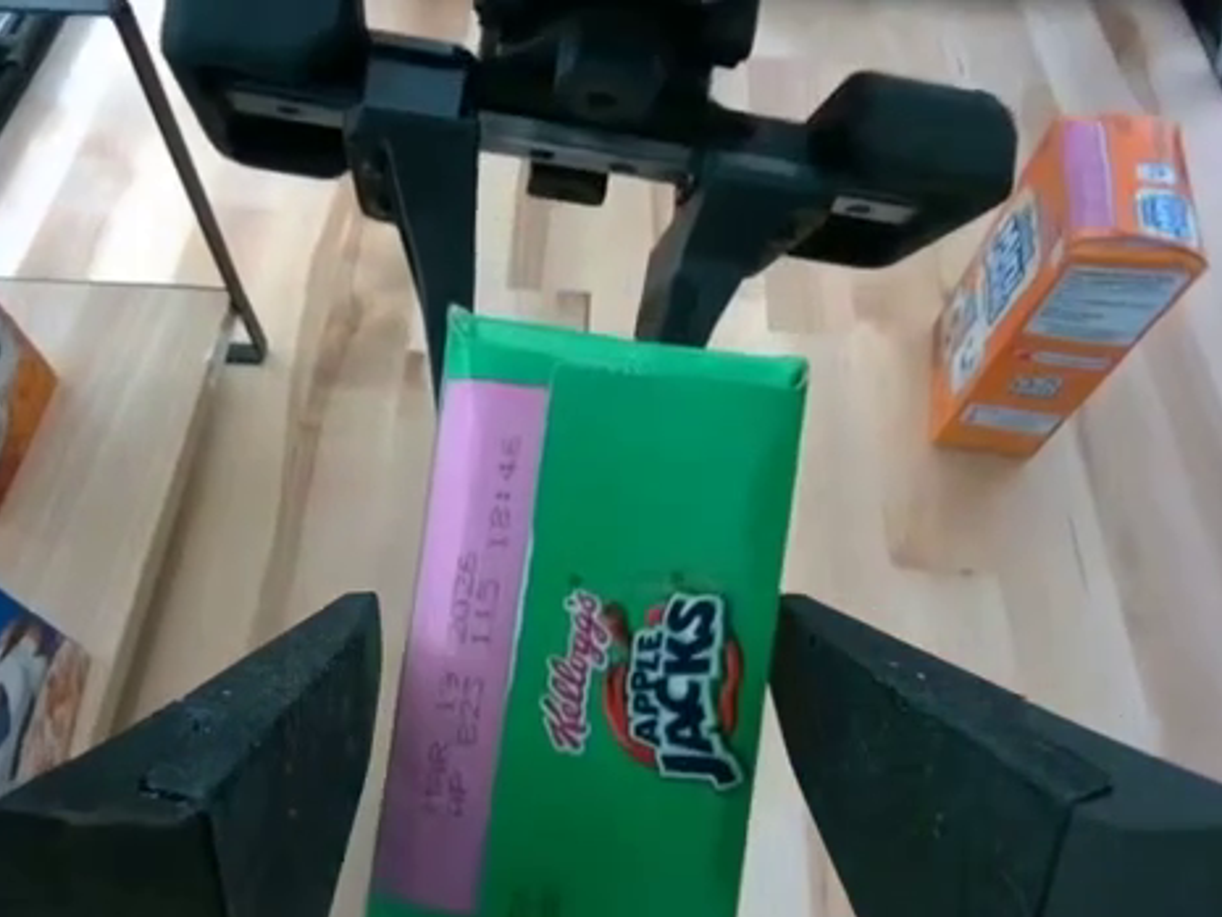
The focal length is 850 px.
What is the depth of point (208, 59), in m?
0.175
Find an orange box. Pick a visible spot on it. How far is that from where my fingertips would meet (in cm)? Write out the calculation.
Where the fingertips would meet: pixel (577, 629), depth ≈ 11.0 cm
Orange box: pixel (1089, 261), depth ≈ 28.4 cm
Forward = object depth - fingertip depth = 28.4 - 11.0 = 17.4 cm
Right of the fingertips ≈ 18.9 cm
Down from the fingertips ≈ -9.3 cm
Distance = √(forward² + right² + down²) = √(17.4² + 18.9² + (-9.3)²) = 27.3 cm
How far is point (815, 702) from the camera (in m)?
0.092
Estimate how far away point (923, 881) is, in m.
0.074
